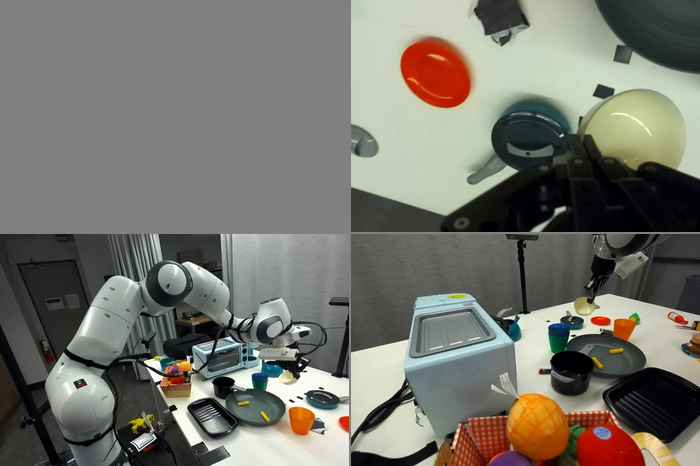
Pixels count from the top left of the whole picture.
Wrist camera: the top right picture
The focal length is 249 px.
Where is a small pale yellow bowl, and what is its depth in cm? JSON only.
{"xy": [641, 123], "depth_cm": 18.3}
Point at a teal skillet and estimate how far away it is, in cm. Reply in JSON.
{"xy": [531, 138], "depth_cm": 33.7}
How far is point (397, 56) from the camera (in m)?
0.339
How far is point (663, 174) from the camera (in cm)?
11.4
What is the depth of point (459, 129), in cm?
39.8
